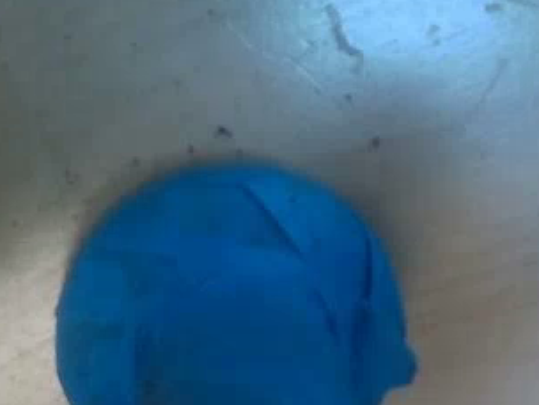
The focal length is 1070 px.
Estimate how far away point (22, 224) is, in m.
0.158
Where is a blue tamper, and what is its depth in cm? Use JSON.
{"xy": [229, 340], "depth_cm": 12.3}
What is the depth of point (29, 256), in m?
0.159
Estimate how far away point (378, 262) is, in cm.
15.4
